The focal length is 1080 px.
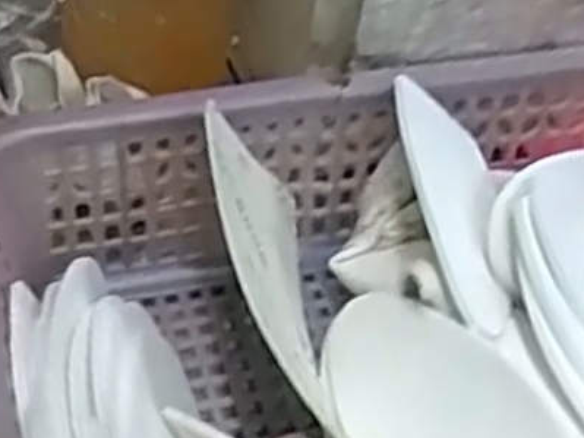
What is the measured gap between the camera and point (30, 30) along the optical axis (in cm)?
58.1

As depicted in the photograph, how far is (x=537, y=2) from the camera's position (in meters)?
0.463

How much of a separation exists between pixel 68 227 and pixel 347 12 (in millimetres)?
145

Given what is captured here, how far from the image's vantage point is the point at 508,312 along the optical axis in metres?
0.416

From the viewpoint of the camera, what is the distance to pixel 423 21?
0.455 m

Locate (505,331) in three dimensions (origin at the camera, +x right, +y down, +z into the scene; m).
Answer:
(0.078, 0.042, 0.410)

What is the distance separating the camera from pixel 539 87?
473 mm

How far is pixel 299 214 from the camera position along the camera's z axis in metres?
0.481

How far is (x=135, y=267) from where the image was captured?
47.1 cm

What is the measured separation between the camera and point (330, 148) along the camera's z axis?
18.23 inches

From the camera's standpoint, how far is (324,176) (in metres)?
0.472

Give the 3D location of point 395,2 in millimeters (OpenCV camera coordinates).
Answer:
(40, -87, 449)

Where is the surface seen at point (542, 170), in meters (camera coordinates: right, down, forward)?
(0.095, -0.018, 0.430)
